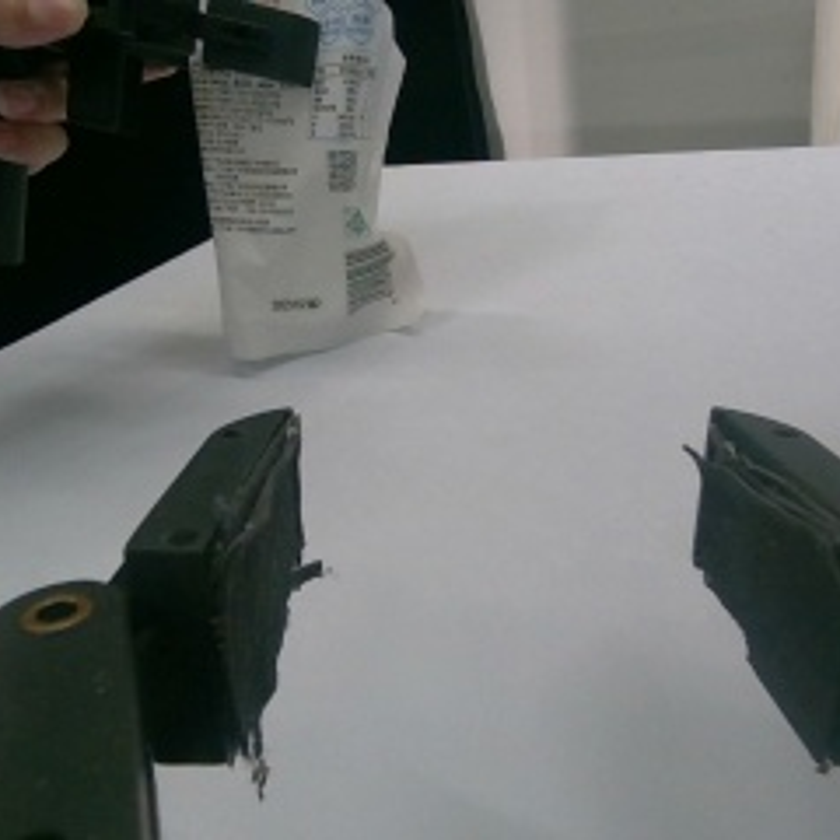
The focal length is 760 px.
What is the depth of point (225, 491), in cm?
7.9
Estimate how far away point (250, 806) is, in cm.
15.7
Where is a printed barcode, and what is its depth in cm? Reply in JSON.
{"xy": [341, 155], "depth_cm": 29.8}
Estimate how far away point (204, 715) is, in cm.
7.2
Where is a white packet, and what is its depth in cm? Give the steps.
Pixel: (320, 285)
Edges: (209, 186), (379, 165)
Size in the image = √((379 − 209)² + (186 − 165)²) = 171 px
Physical size ≈ 6.8 cm
Depth = focal length × physical size ÷ size in the image = 760 × 6.8 ÷ 171 = 30.2 cm
